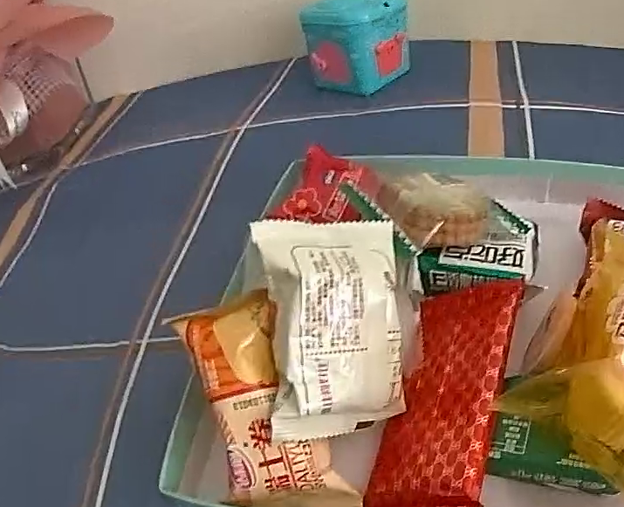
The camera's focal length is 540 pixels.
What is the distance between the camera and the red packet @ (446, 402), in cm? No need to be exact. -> 21 cm
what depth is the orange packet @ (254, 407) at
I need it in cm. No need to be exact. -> 20 cm
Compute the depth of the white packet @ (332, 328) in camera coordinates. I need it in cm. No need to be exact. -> 20 cm
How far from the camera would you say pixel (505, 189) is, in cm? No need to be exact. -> 32 cm
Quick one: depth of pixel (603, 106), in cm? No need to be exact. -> 39 cm
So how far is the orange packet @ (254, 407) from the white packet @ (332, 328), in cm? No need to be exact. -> 4 cm
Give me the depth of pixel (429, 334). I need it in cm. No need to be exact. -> 25 cm
